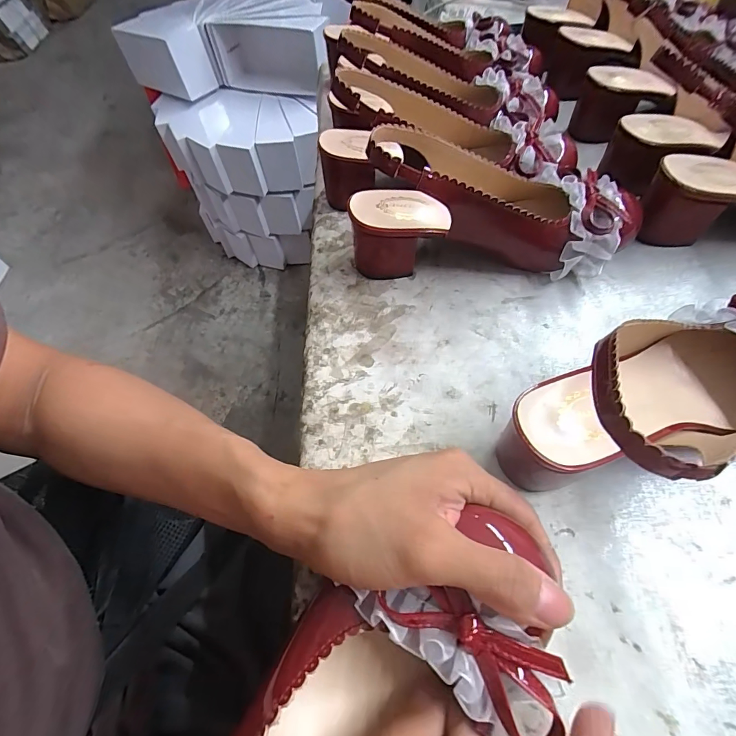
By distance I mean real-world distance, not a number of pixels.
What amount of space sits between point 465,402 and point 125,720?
12.71 inches

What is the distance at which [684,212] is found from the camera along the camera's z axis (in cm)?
31.6

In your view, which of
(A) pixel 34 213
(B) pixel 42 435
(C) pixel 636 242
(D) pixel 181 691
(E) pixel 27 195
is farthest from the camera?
(E) pixel 27 195

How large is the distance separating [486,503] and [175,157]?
1.286 metres

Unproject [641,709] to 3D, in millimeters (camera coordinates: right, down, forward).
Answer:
(132, 165, 189)

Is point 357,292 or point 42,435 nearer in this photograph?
point 42,435

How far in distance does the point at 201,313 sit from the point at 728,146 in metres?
1.276

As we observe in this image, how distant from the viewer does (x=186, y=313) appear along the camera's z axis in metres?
1.284

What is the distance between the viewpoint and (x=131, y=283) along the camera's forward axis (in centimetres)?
136.7

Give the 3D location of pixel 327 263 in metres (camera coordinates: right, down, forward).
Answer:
(-0.037, -0.095, 0.354)

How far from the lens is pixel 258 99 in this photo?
1.091 metres

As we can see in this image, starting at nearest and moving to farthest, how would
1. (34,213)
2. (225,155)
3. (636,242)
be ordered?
(636,242)
(225,155)
(34,213)

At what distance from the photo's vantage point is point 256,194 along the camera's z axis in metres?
1.088

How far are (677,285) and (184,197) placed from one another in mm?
1719

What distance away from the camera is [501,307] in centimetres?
32.0

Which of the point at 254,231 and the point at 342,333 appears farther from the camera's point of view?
the point at 254,231

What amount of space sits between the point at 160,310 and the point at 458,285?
4.114 feet

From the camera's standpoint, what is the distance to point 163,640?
0.299 m

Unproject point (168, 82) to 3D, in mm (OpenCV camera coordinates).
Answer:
(-548, -787, 1076)

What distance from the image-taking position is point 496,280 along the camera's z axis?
332mm

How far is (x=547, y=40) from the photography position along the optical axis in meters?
0.460

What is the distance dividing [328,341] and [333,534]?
17.4 cm

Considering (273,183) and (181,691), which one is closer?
(181,691)
